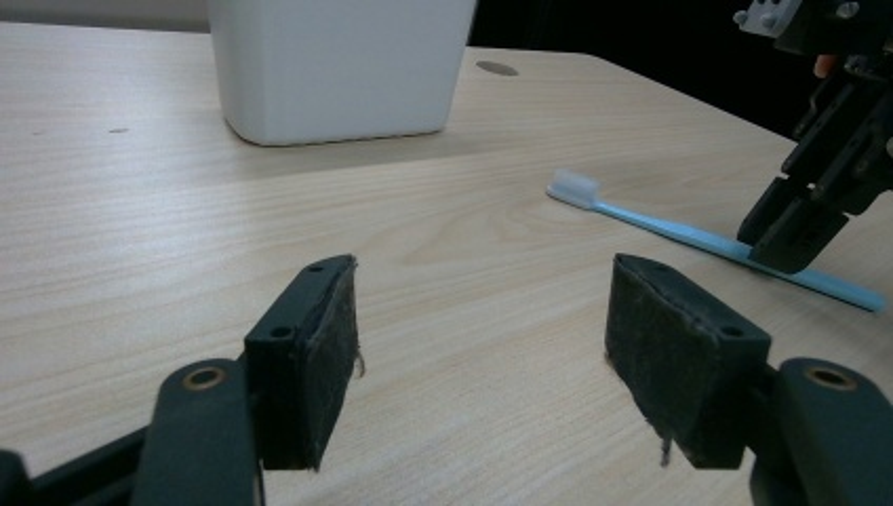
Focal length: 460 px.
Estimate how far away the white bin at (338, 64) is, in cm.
26.7
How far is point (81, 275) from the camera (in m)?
0.159
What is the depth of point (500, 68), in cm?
51.1
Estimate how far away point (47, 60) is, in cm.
29.5
